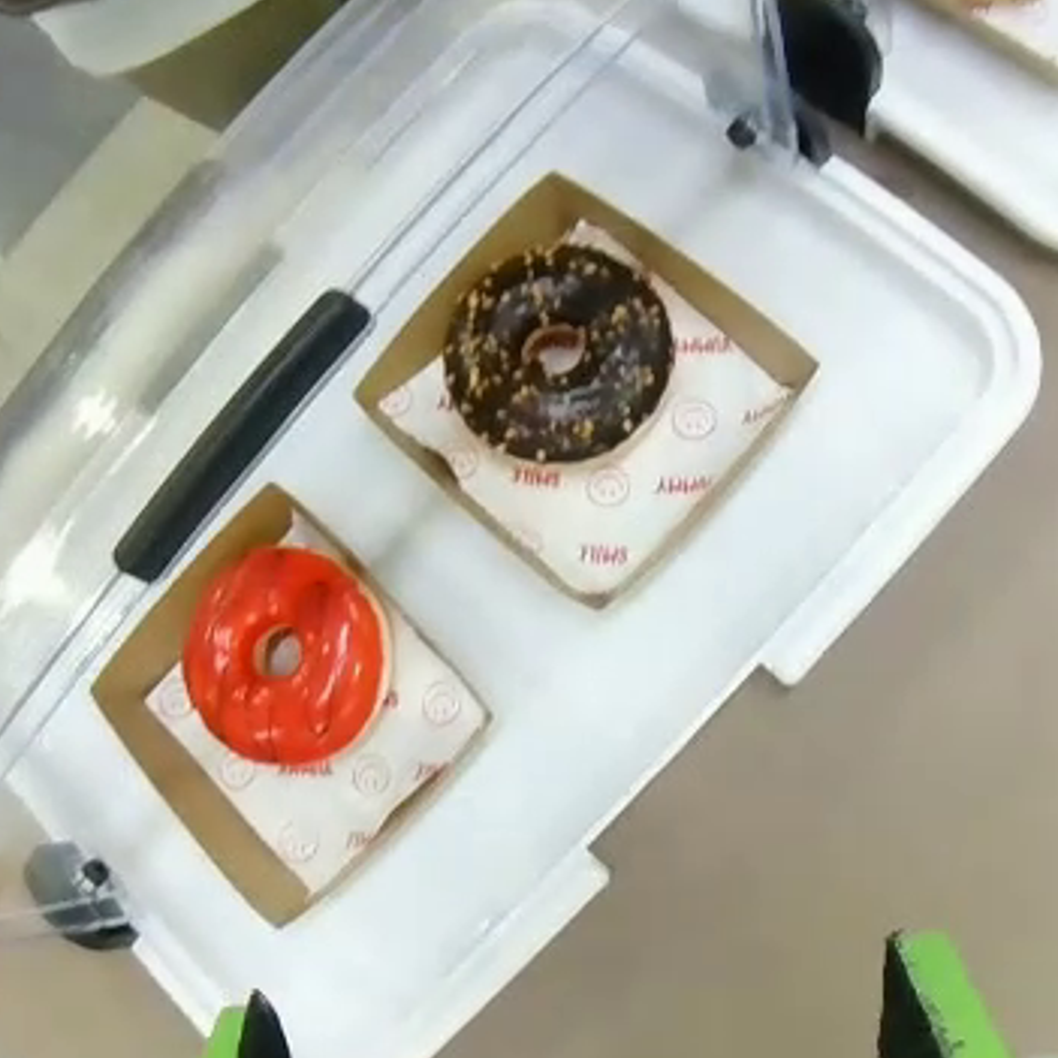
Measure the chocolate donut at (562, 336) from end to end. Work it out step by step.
Real size ≈ 9.1 cm
Opposite edges: (448, 373), (671, 336)
Size in pixels = √((671 - 448)² + (373 - 336)²) = 226 px
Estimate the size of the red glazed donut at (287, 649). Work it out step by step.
Real size ≈ 8.9 cm
Opposite edges: (286, 547), (286, 764)
Size in pixels = 764 - 547 = 217 px
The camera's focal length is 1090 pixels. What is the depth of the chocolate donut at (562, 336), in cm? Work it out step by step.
Distance = focal length × real size / size in pixels = 1090 × 9.1 / 226 = 43.9 cm
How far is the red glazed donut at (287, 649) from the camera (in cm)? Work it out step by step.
Distance = focal length × real size / size in pixels = 1090 × 8.9 / 217 = 44.7 cm
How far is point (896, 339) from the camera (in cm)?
40.5
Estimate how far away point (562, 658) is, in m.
0.439
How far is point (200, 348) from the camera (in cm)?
28.8
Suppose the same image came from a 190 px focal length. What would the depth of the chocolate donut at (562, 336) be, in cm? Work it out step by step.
Distance = focal length × real size / size in pixels = 190 × 9.1 / 226 = 7.7 cm
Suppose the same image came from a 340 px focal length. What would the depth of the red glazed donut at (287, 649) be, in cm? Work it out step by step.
Distance = focal length × real size / size in pixels = 340 × 8.9 / 217 = 13.9 cm
